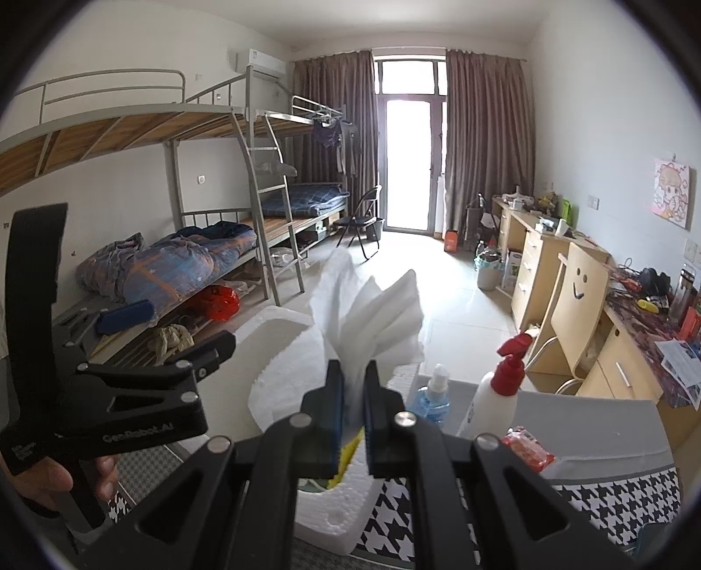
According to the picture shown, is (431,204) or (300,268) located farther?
(431,204)

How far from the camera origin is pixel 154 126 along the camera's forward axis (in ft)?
3.491

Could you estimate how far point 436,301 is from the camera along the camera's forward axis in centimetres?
213.3

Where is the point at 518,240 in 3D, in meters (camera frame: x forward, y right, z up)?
(2.039, 1.499, 0.523)

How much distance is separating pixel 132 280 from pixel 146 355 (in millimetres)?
610

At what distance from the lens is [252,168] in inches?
58.76

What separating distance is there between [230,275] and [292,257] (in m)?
0.589

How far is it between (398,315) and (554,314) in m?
1.310

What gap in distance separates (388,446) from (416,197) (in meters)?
3.825

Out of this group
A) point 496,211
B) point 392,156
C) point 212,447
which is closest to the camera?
point 212,447

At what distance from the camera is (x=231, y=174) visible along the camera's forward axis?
2.648m

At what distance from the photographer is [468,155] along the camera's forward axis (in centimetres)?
282.4

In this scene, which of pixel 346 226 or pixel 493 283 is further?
pixel 346 226

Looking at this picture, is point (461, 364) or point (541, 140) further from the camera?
point (541, 140)

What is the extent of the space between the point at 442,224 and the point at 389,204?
805 mm

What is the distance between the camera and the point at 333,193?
3285 mm

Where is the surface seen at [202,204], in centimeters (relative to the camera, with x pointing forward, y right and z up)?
(235.8, -154.4, 97.7)

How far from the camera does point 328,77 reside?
9.265ft

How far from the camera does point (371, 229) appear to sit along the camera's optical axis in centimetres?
323.4

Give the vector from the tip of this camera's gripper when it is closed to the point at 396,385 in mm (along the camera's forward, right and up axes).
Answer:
(61, 33, -28)

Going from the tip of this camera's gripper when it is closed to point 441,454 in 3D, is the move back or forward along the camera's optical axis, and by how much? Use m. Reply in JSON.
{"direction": "back", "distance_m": 0.069}

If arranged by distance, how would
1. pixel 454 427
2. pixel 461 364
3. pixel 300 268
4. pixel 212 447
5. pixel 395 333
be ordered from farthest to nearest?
pixel 300 268 → pixel 461 364 → pixel 454 427 → pixel 395 333 → pixel 212 447

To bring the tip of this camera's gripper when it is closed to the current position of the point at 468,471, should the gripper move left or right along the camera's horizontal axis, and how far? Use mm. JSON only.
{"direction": "right", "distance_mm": 33}

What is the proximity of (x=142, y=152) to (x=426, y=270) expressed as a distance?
293.5 centimetres

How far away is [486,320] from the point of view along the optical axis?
185.6 cm

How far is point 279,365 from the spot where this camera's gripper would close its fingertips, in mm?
38

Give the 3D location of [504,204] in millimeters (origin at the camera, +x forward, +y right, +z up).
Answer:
(2290, 1556, 952)
